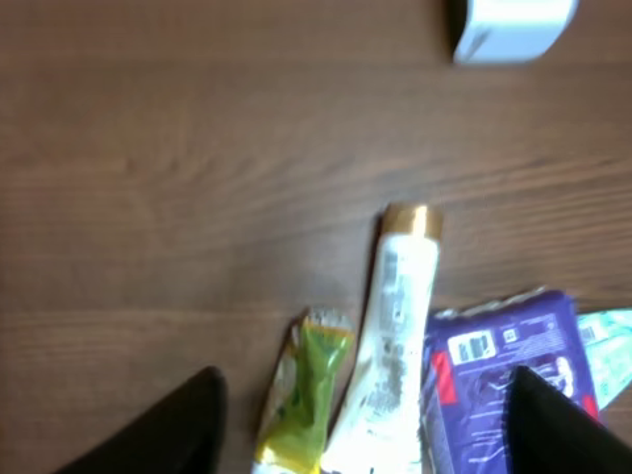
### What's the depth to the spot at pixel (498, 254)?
about 36.7 centimeters

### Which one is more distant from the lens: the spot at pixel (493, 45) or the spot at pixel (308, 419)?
the spot at pixel (493, 45)

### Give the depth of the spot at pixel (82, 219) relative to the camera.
about 36.3 centimeters

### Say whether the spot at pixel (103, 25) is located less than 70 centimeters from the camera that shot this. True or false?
true

